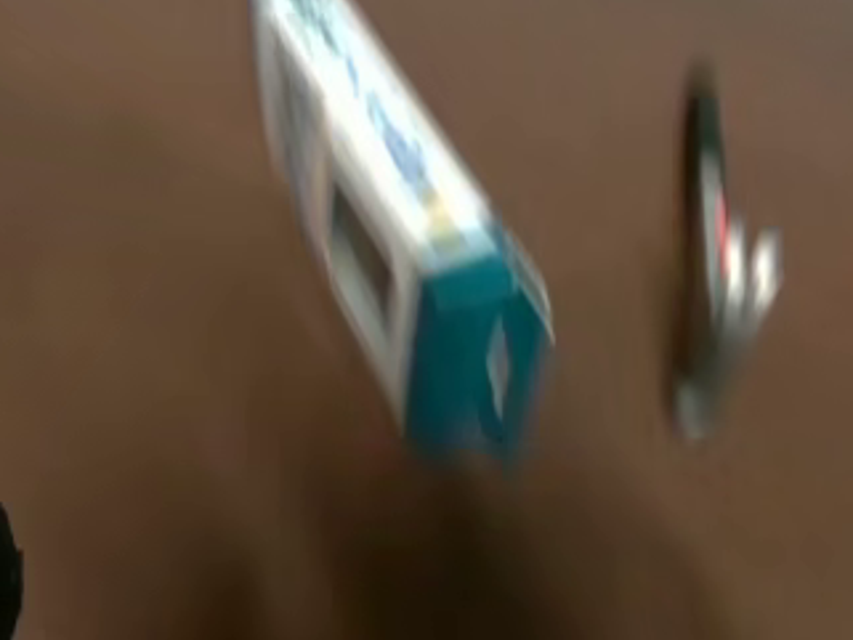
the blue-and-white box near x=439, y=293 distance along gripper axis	0.10 m
